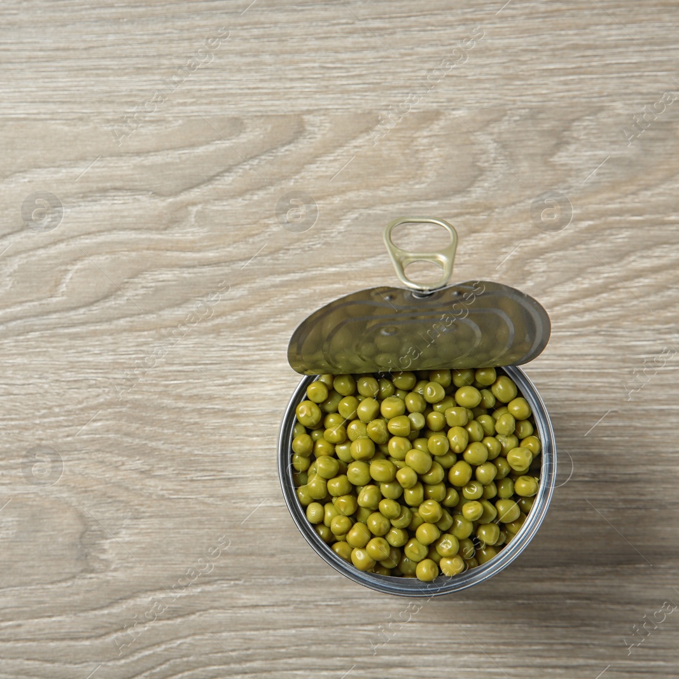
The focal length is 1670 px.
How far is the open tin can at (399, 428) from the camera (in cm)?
45.7
